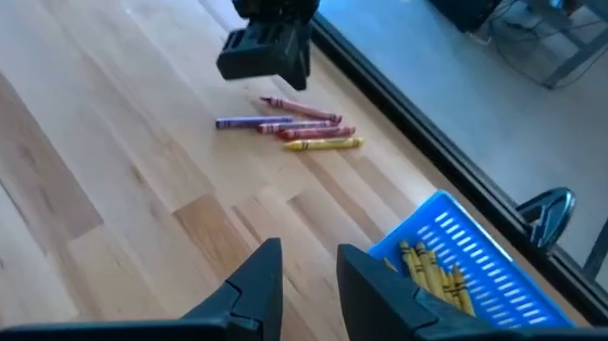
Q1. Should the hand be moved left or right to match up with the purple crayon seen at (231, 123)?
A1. That's left.

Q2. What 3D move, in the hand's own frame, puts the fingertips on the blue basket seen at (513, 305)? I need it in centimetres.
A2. Go 18.5 cm right, 13.8 cm down and 15.2 cm forward.

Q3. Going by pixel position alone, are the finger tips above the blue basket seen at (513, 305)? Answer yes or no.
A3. Yes.

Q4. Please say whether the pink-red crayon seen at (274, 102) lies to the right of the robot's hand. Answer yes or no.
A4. No

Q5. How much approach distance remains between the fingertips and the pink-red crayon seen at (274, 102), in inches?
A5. 11.3 in or so.

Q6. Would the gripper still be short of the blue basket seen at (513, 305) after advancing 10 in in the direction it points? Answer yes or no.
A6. No

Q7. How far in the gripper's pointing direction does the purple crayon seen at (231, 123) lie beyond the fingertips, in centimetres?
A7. Roughly 24.7 cm ahead of the tips.

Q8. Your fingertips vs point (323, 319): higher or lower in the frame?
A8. The fingertips are higher in the frame.

